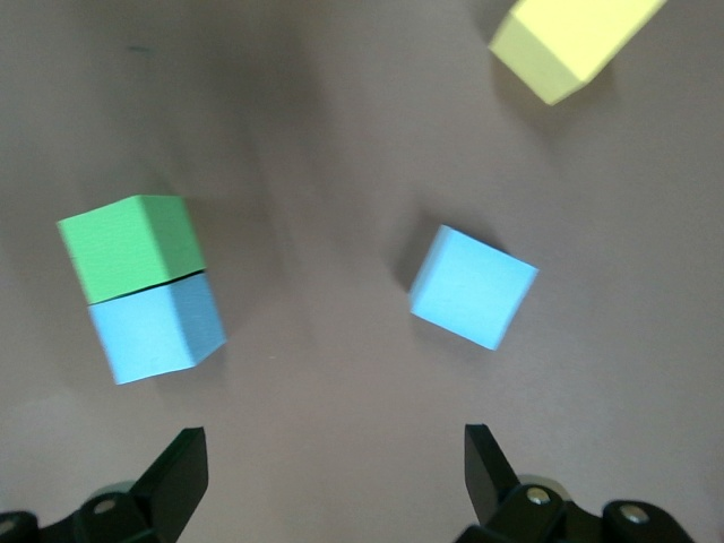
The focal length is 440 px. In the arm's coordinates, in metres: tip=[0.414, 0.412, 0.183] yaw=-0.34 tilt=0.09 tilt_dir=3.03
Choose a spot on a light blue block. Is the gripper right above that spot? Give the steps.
Light blue block: at (158, 328)
Going straight down, the gripper lands at: (368, 317)
Offset right in the picture ≈ -0.137 m
Offset up in the picture ≈ 0.006 m, ignoring height (the point only appears below the landing spot because of the viewpoint)
Picture right, in the arm's axes = (cos(yaw), sin(yaw)) = (cos(-0.34), sin(-0.34)) = (0.943, -0.333)
Picture up, in the arm's axes = (-sin(yaw), cos(yaw)) = (0.333, 0.943)
Move = offset right × picture right + offset up × picture up = -0.137 × (0.943, -0.333) + 0.006 × (0.333, 0.943) = (-0.127, 0.051) m
Target = tip + move = (0.414, 0.412) + (-0.127, 0.051) = (0.287, 0.463) m
Distance to move = √((-0.127)² + 0.051²) = 0.137 m
Lined up (within 0.02 m)? 0.137 ≥ 0.02, so no
